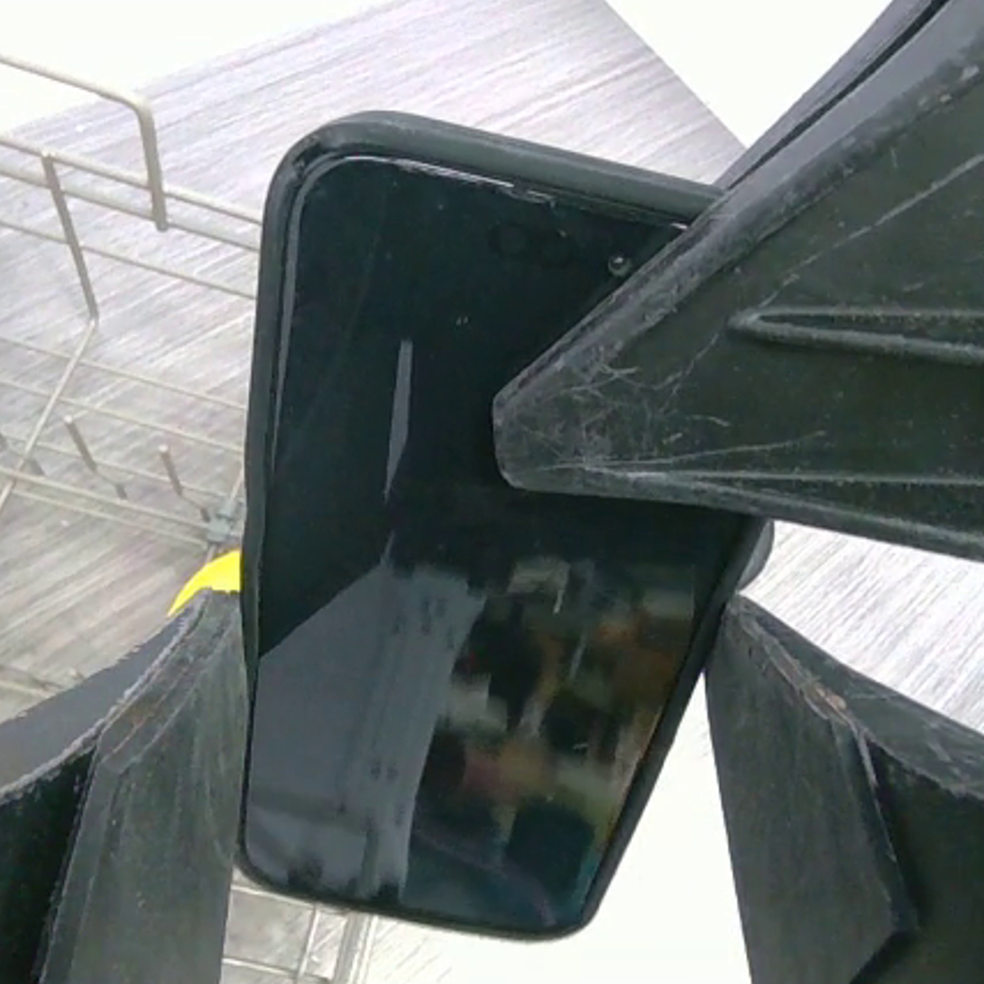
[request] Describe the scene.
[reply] Black gripper fingers surround a smartphone in a dark case, its dark screen showing reflections. Behind it are a metal wire rack and a greyish, streaked surface. A small bit of something yellow shows near the left finger.
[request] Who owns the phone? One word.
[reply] Unknown
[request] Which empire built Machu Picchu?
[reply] Machu Picchu was built by the Inca Empire.
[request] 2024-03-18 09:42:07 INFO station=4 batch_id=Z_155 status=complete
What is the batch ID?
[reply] The batch ID is Z_155.
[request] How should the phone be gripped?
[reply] Gently by its case edges, avoiding screen pressure.
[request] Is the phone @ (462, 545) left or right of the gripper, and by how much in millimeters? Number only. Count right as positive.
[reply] -4
